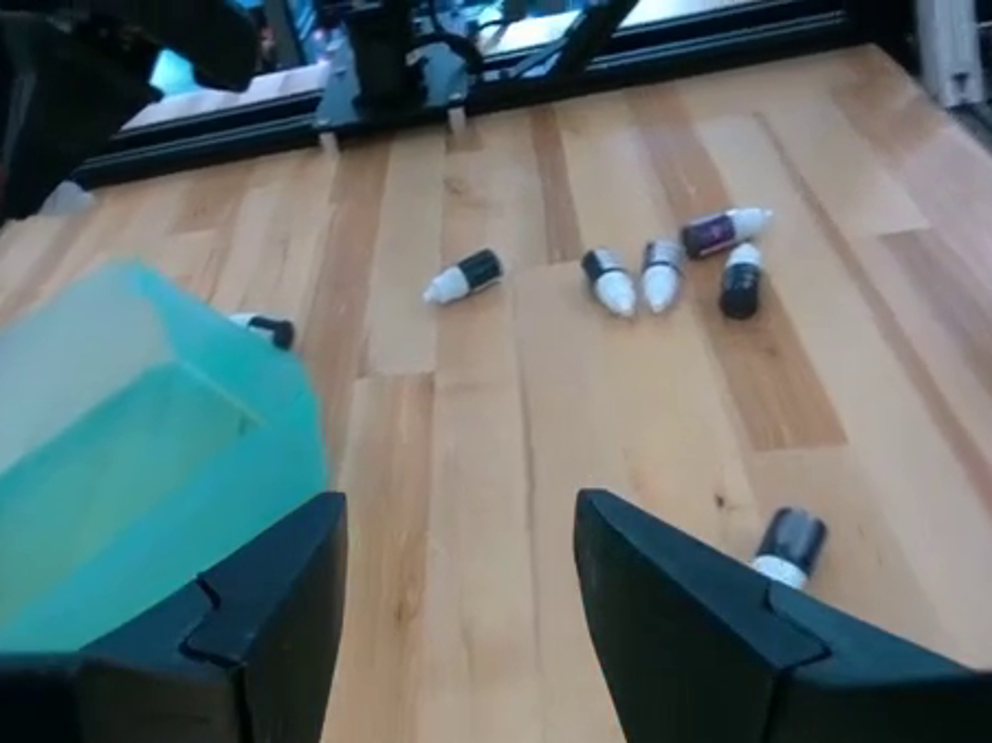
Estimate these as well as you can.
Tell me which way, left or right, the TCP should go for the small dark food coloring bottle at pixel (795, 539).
That's right.
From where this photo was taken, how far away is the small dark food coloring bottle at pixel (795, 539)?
Somewhere near 25.2 cm.
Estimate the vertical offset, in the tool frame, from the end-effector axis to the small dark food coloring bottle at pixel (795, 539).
It's 7.6 cm down.
